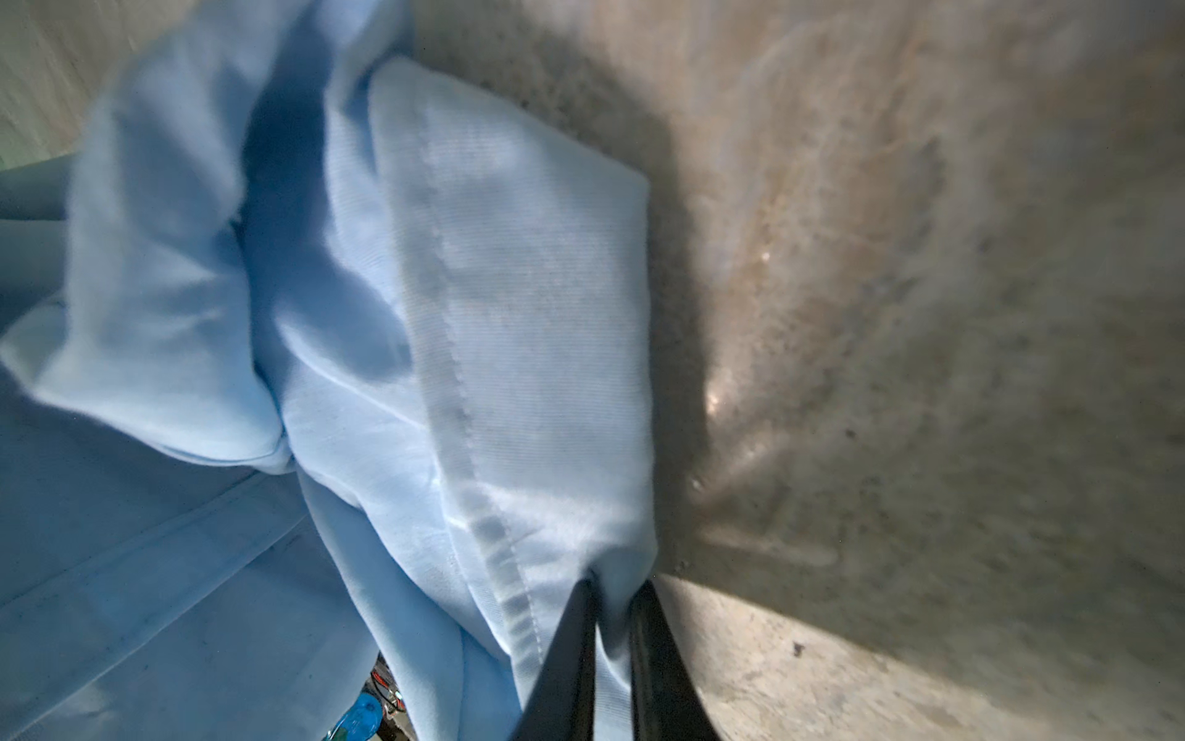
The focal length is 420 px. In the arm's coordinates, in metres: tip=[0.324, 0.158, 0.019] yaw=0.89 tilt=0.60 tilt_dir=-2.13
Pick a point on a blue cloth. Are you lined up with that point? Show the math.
Blue cloth: pixel (446, 245)
Where the gripper would land, going straight down: (604, 602)
Gap right in the picture ≈ -0.020 m
Gap up in the picture ≈ 0.075 m
Picture right, in the arm's axes = (cos(yaw), sin(yaw)) = (cos(0.89), sin(0.89)) = (0.629, 0.777)
Picture up, in the arm's axes = (-sin(yaw), cos(yaw)) = (-0.777, 0.629)
Move = gap right · picture right + gap up · picture up = -0.020 · (0.629, 0.777) + 0.075 · (-0.777, 0.629) = (-0.071, 0.032) m
Goal = tip + move = (0.324, 0.158) + (-0.071, 0.032) = (0.253, 0.190) m
Length of the move = √((-0.071)² + 0.032²) = 0.078 m
Lined up (within 0.02 m)? 0.078 ≥ 0.02, so no
